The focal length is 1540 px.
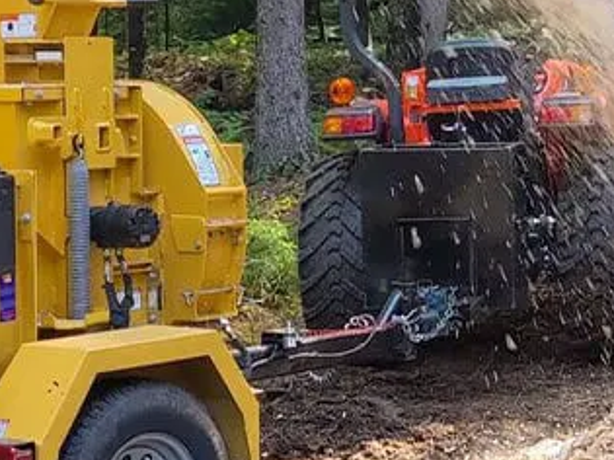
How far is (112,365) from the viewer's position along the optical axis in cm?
509

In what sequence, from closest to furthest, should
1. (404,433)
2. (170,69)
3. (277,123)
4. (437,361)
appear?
1. (404,433)
2. (437,361)
3. (277,123)
4. (170,69)

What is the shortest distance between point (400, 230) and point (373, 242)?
6.9 inches

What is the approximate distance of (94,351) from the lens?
16.6ft

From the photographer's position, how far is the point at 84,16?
629 centimetres

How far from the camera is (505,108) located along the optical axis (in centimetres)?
829

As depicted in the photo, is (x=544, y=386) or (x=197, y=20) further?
(x=197, y=20)

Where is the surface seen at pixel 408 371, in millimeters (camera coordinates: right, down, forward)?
(577, 804, 8826)

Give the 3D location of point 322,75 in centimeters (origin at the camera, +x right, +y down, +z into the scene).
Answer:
(23, -226, 2241)

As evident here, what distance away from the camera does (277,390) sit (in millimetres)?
8439

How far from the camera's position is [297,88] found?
582 inches

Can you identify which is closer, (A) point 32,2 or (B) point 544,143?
(A) point 32,2

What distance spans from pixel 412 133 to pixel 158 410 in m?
3.49

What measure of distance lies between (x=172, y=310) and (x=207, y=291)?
161 mm

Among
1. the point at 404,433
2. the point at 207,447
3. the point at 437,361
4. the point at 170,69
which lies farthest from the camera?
the point at 170,69

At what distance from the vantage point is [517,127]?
8326 millimetres

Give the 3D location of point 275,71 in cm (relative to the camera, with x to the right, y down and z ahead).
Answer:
(-30, -151, 1465)

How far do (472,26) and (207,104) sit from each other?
677cm

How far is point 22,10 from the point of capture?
6.15m

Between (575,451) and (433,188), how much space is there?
2.07 m

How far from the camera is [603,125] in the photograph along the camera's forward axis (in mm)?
8447

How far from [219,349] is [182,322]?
2.17ft

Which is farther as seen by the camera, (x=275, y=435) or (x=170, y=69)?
(x=170, y=69)
